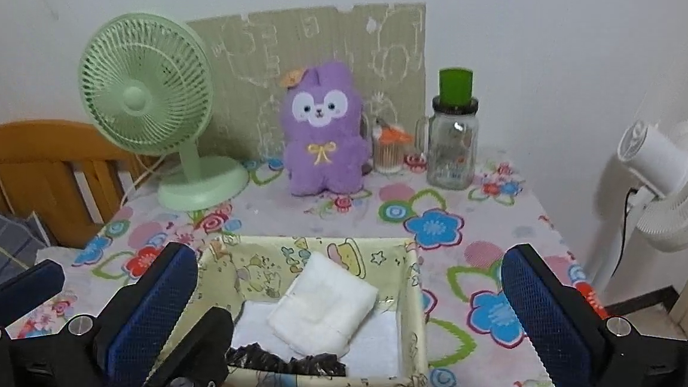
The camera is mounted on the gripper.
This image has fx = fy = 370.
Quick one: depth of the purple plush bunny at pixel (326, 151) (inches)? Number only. 22.1
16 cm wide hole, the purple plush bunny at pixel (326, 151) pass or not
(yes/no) yes
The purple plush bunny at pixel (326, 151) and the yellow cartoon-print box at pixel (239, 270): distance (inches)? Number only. 10.1
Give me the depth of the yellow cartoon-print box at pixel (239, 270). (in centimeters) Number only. 34.6
